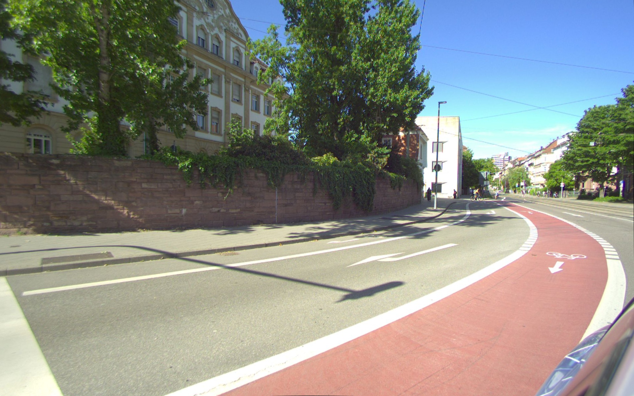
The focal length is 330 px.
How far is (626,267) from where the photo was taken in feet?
21.7

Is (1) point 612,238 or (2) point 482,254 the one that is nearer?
(2) point 482,254

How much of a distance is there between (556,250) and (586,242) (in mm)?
2567

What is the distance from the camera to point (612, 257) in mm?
7660

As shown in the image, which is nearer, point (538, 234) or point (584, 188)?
point (538, 234)

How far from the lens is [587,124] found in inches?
2162

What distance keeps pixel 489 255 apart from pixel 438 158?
52.7 m

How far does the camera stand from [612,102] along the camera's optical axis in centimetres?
5201

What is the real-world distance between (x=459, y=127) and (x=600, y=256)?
52449 millimetres

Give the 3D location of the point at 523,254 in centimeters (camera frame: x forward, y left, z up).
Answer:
(809, -519, -144)

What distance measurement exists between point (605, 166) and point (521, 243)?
5823 centimetres

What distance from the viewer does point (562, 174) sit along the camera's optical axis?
7668cm

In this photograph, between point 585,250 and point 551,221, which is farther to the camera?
point 551,221

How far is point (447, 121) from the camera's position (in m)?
56.4

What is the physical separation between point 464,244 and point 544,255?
83.0 inches

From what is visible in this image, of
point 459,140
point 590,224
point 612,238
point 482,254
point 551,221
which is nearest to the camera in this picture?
point 482,254

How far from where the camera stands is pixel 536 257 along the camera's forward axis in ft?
25.5

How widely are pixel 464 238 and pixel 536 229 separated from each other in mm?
4572

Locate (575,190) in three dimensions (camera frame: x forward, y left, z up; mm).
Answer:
(77258, -62006, 745)

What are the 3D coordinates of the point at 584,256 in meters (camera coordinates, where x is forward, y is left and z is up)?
(7.75, -6.43, -1.42)

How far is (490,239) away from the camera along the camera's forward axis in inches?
427

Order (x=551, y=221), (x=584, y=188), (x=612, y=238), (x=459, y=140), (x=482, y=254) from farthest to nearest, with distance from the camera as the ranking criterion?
(x=584, y=188) > (x=459, y=140) > (x=551, y=221) > (x=612, y=238) > (x=482, y=254)

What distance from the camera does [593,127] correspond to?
53206 millimetres
